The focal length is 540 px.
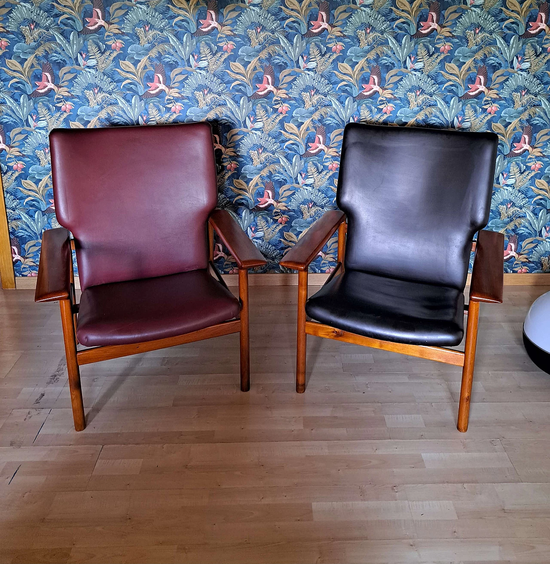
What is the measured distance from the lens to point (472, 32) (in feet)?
7.87

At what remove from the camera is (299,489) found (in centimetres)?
162

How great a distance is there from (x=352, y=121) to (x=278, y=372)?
1.24 m

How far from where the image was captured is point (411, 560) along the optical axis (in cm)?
141

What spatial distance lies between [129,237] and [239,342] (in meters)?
0.69

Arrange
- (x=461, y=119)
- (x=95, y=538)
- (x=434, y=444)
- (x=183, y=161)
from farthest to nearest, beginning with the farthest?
(x=461, y=119) → (x=183, y=161) → (x=434, y=444) → (x=95, y=538)

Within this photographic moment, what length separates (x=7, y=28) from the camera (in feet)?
7.68

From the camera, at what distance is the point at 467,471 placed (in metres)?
1.69

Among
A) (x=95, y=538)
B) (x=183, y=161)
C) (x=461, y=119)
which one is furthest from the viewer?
(x=461, y=119)

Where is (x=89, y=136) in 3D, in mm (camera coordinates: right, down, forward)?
(-703, -549, 2055)

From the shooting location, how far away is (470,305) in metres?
1.73

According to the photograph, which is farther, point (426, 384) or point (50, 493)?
point (426, 384)

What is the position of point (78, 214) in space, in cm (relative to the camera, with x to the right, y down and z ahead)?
(-74, -25, 205)

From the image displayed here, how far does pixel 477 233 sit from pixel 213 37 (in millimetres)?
1409

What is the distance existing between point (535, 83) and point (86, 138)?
1993mm

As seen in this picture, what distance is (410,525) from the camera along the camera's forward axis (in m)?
1.51

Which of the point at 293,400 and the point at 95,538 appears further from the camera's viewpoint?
the point at 293,400

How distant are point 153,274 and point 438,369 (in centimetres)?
122

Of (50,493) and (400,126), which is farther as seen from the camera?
(400,126)

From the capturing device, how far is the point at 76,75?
2426 millimetres

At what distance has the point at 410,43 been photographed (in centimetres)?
241

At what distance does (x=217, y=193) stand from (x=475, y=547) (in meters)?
1.54

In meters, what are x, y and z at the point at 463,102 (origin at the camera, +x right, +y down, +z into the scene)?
(0.88, -0.83, 2.52)
